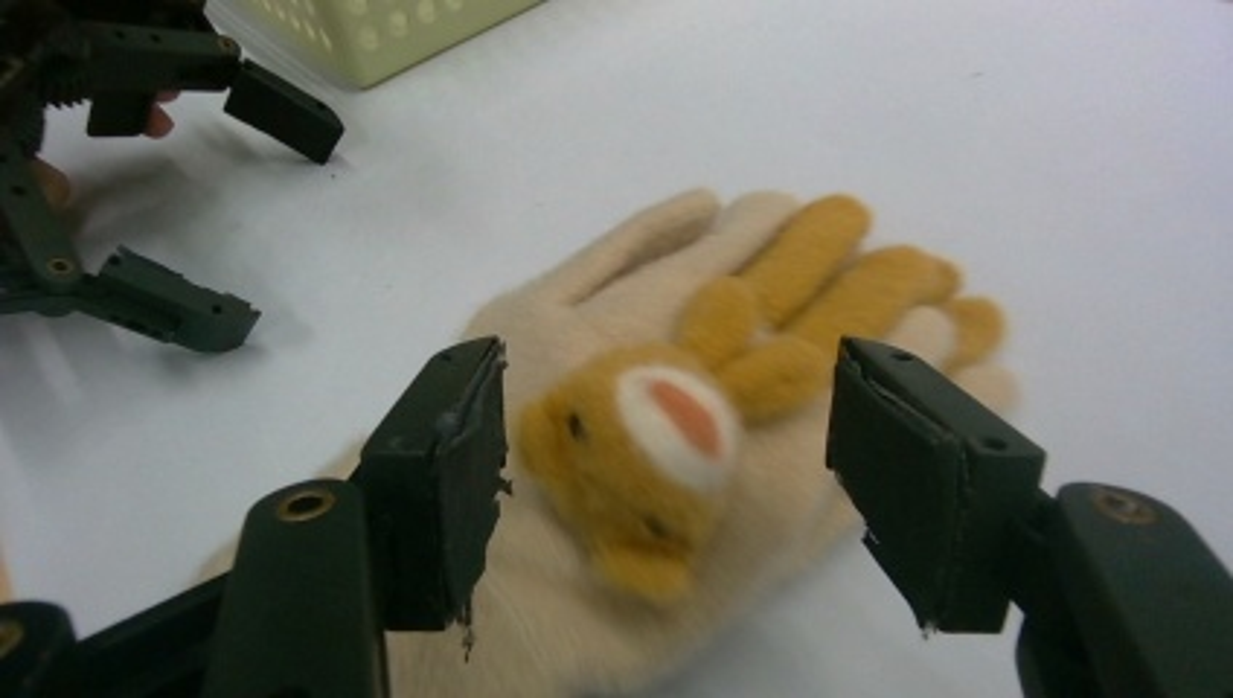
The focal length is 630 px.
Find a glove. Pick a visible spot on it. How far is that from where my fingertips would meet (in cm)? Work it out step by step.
Where the fingertips would meet: at (665, 385), depth ≈ 11.2 cm
Glove: at (679, 501), depth ≈ 13.2 cm
Forward = object depth − fingertip depth = 13.2 − 11.2 = 2.0 cm
Right of the fingertips ≈ 0.4 cm
Down from the fingertips ≈ 2.5 cm
Straight-line distance = √(forward² + right² + down²) = √(2.0² + 0.4² + 2.5²) = 3.2 cm
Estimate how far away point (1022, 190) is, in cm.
23.0
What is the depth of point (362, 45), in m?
0.273
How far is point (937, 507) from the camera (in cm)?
7.2
